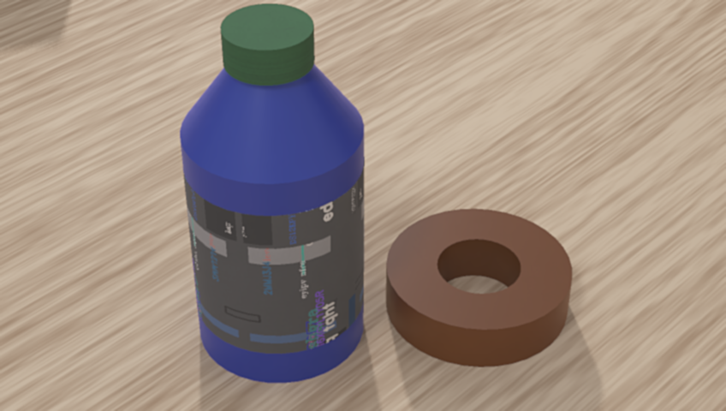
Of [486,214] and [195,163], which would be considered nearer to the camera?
[195,163]

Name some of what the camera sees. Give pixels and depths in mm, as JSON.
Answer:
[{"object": "bottle", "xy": [275, 204], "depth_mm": 413}]

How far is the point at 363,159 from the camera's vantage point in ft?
1.429

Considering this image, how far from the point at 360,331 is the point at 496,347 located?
52 millimetres

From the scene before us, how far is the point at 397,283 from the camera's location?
0.478 metres

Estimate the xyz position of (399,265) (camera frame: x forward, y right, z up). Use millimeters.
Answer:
(487, 14, -23)

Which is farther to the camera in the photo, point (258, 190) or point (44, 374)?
point (44, 374)

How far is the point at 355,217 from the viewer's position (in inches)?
17.31

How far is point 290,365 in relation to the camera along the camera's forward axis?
0.459 m

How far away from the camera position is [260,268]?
0.430 meters

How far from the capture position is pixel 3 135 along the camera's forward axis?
58.8cm

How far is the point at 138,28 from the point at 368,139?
0.157 metres

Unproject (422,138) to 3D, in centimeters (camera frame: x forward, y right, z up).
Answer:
(58.7, 2.7, 3.1)

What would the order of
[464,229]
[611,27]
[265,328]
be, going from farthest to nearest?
[611,27]
[464,229]
[265,328]

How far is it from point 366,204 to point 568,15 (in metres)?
0.196

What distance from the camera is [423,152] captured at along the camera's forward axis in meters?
0.578

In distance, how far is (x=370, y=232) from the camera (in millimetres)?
533

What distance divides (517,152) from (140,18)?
223mm
